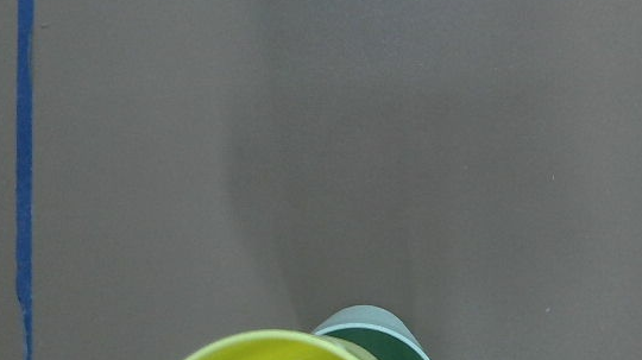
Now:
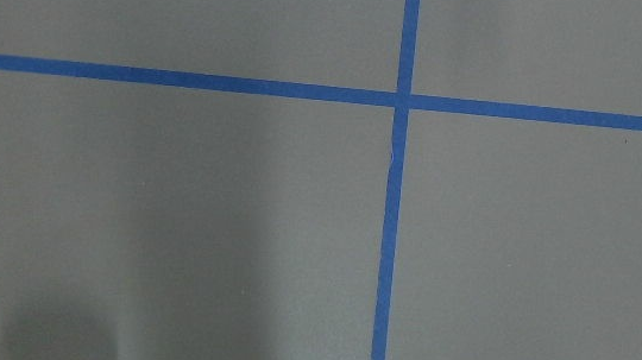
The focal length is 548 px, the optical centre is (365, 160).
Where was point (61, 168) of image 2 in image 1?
[318, 59]
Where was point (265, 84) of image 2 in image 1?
out of view
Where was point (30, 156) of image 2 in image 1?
[282, 50]
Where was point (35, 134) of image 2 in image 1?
[285, 25]
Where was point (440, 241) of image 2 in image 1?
out of view
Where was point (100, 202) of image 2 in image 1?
[367, 93]
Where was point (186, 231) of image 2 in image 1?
[470, 114]
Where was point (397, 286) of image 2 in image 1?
out of view
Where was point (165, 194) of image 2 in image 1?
[441, 74]
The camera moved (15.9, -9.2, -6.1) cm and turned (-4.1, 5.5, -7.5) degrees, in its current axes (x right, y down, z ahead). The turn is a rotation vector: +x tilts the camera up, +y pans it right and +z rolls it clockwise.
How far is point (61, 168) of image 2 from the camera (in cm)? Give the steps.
In image 1: (318, 59)
Lens distortion: small
Without the rotation = (318, 59) rotated by (4.1, -5.5, 7.5) degrees = (280, 7)
Disparity in x = 280 − 61 = 219 px
Pixels from centre = 280 − 365 = -85 px
Depth = (focal length × move right − pixels from centre × move ahead) / disparity = (548 × 15.9 − (-85) × (-6.1)) / 219 = (8713.2 − 518.5) / 219 = 8194.7 / 219 = 37.4 cm
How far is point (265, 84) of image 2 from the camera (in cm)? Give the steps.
In image 1: out of view, so can't triangulate
Depth ≈ 37.9 cm
